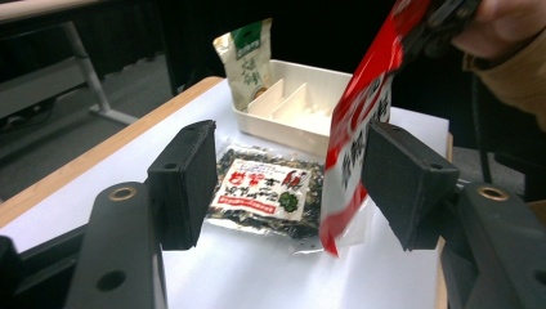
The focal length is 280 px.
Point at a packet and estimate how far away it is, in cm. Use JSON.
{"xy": [244, 45], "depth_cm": 46.7}
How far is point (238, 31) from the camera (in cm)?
44.4
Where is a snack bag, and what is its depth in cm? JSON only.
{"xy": [341, 166], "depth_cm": 21.2}
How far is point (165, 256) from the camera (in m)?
0.33
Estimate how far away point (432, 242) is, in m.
0.08
